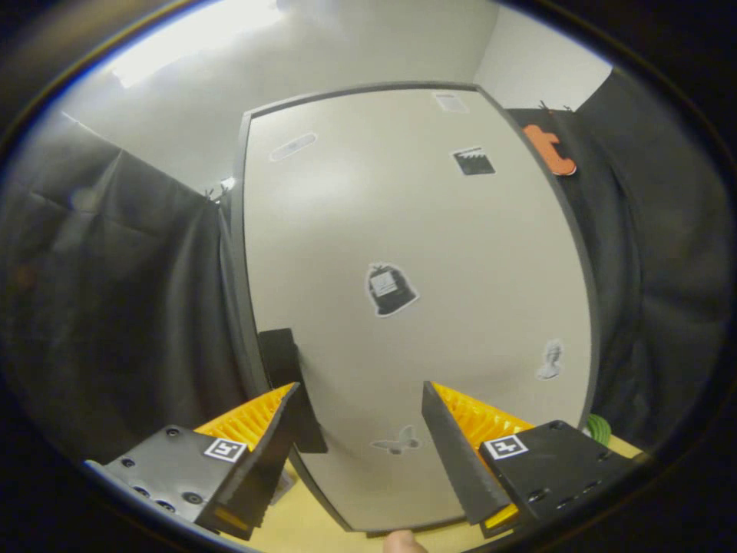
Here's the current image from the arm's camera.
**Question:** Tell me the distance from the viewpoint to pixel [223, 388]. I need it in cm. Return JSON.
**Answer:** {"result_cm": 67.4}

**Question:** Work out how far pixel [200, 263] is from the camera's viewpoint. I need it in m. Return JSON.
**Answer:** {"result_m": 0.786}

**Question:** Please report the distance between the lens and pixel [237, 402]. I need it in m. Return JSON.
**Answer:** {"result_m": 0.693}

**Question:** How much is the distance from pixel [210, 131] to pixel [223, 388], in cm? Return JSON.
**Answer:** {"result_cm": 169.6}

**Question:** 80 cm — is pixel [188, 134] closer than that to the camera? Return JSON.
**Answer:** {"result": false}

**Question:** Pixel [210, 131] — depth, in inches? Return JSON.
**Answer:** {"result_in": 44.7}

